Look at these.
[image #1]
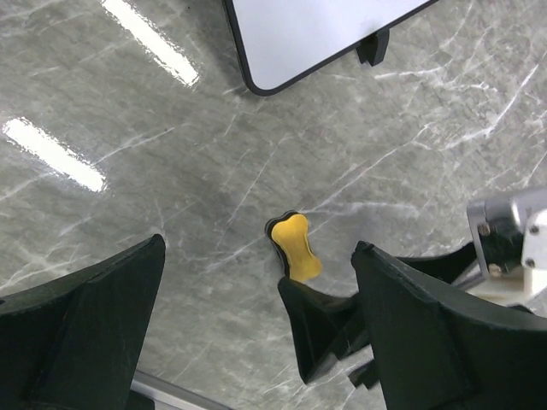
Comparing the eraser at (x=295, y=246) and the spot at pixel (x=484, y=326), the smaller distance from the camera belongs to the spot at pixel (x=484, y=326).
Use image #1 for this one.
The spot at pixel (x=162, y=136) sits 27.1 centimetres from the camera.
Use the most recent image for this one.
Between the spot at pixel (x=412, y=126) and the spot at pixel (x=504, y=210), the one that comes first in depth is the spot at pixel (x=504, y=210).
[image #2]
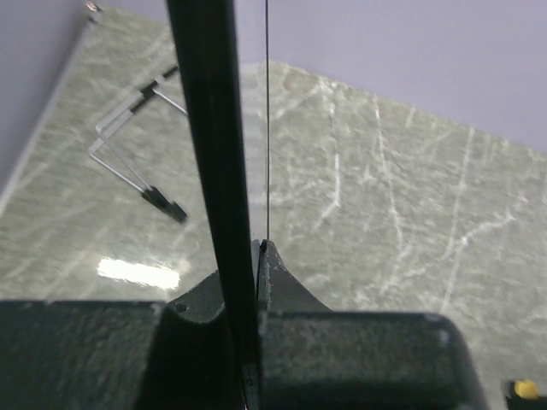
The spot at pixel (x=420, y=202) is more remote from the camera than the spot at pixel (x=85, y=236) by 17.3 centimetres.
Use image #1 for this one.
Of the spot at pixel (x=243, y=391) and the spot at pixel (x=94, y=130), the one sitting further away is the spot at pixel (x=243, y=391).
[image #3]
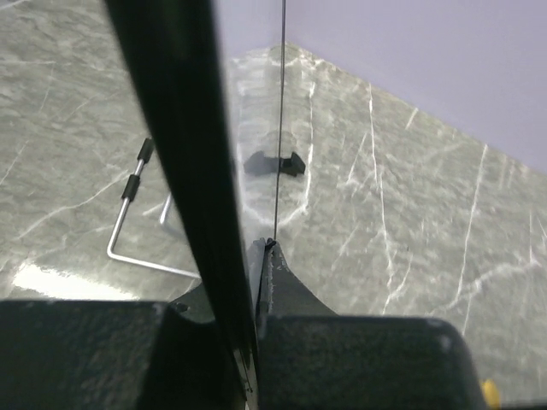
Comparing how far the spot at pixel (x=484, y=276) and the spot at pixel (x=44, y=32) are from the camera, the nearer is the spot at pixel (x=44, y=32).
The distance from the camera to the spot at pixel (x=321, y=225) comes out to 39.5 centimetres.
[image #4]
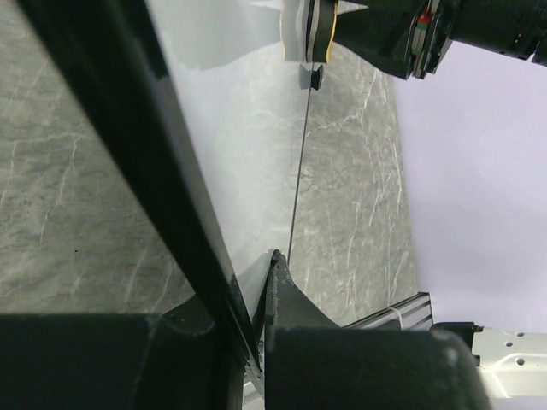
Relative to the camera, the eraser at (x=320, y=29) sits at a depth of 28.0 centimetres.
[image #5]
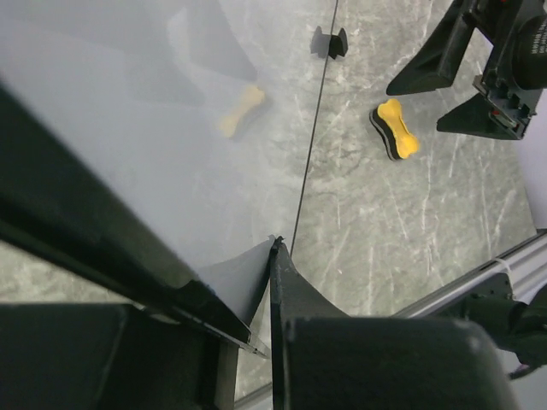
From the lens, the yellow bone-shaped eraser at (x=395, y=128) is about 41.5 centimetres away.
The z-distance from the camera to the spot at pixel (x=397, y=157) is 42.0 centimetres.
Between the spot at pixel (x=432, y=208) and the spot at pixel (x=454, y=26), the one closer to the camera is the spot at pixel (x=454, y=26).
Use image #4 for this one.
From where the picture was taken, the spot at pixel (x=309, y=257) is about 41.7 centimetres away.
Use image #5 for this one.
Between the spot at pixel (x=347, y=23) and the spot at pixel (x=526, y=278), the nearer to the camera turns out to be the spot at pixel (x=347, y=23).
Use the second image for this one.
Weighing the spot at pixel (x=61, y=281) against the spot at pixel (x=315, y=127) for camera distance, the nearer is the spot at pixel (x=61, y=281).
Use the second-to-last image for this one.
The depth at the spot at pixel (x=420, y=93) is 74.3 centimetres.
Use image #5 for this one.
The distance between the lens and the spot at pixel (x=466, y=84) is 53.3 centimetres.
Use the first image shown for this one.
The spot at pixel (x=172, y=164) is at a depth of 28.0 centimetres.
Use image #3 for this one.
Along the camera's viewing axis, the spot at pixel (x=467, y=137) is 57.1 centimetres out.
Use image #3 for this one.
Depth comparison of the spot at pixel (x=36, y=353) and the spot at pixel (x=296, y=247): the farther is the spot at pixel (x=296, y=247).
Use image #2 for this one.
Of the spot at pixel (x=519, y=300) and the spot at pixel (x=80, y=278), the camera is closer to the spot at pixel (x=80, y=278).
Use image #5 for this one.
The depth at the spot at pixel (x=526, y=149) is 58.9 centimetres.
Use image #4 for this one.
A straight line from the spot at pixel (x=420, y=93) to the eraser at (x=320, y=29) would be 55.6 centimetres long.
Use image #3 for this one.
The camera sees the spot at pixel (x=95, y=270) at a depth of 29.3 centimetres.
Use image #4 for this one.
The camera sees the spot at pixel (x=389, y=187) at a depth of 63.9 centimetres.
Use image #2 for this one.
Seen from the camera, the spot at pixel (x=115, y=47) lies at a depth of 56.2 centimetres.
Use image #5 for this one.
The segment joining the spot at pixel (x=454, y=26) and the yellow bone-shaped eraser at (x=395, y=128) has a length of 15.3 centimetres.
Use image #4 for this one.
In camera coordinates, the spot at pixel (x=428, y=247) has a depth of 72.5 centimetres.
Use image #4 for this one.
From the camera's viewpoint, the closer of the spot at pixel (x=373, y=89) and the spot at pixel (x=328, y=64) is the spot at pixel (x=328, y=64).
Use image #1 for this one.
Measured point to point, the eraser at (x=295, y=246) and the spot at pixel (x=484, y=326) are 26.0 centimetres apart.
